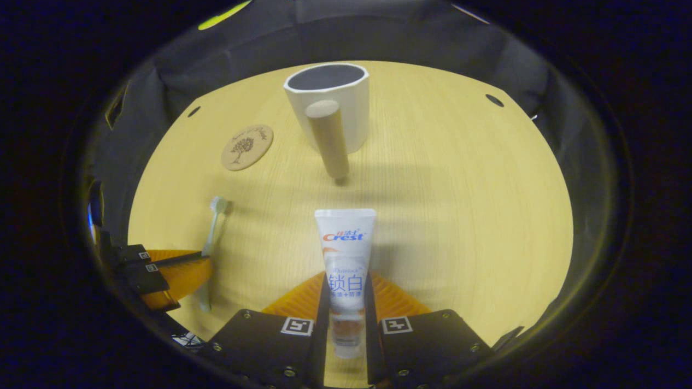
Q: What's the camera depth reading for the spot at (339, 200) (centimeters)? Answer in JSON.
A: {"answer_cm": 17.4}
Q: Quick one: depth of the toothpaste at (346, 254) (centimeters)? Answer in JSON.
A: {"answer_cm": 11.4}
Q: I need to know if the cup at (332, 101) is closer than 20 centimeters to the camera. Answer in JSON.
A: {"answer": true}
